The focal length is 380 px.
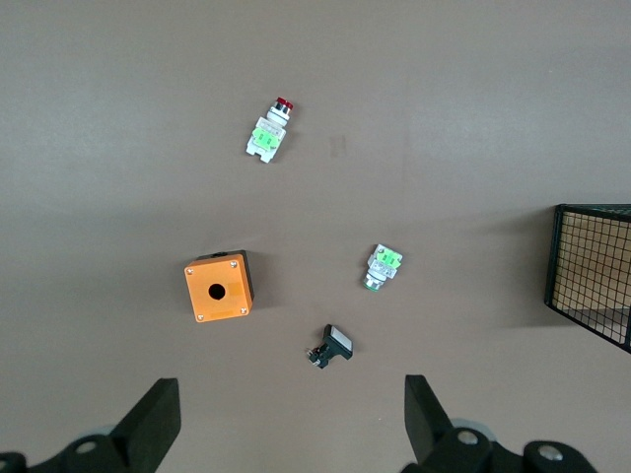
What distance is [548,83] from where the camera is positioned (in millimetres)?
525

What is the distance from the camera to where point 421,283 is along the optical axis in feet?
1.883

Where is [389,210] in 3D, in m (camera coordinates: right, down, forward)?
(0.102, -0.044, 0.550)

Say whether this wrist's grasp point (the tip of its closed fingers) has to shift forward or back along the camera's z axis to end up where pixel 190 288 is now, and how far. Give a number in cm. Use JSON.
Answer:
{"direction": "forward", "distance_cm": 33.1}

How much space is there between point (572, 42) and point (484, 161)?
7.55 inches

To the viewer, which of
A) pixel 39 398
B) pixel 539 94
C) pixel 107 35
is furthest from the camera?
pixel 39 398

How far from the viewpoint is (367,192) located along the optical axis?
0.544m

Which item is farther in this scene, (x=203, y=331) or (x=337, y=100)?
(x=203, y=331)

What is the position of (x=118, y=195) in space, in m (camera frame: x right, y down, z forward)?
(-0.279, -0.063, 0.530)

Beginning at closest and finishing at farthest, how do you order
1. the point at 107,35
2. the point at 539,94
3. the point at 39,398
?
the point at 107,35, the point at 539,94, the point at 39,398

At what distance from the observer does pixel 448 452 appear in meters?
0.099

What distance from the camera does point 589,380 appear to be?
618 mm

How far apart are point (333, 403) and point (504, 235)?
1.215 ft

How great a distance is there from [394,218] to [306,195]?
132 millimetres

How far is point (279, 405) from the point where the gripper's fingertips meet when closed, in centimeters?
48.6

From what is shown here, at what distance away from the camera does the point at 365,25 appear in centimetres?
50.0

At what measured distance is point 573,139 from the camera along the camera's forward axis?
0.541 meters

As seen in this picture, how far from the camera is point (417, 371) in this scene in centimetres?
60.3

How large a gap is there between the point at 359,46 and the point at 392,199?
0.210m

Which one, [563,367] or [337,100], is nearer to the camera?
[337,100]

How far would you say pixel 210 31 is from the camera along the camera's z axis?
493mm

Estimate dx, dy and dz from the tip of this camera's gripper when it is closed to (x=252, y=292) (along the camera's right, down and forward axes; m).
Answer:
(-0.086, 0.013, 0.398)

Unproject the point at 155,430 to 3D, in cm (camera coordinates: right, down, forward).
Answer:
(-5.5, 6.4, 12.8)

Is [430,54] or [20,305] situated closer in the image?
[430,54]

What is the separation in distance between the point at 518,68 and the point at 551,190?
180mm

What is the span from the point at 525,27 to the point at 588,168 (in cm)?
21.8

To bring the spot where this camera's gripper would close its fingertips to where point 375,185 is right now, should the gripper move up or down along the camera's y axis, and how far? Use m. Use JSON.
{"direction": "up", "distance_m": 0.140}
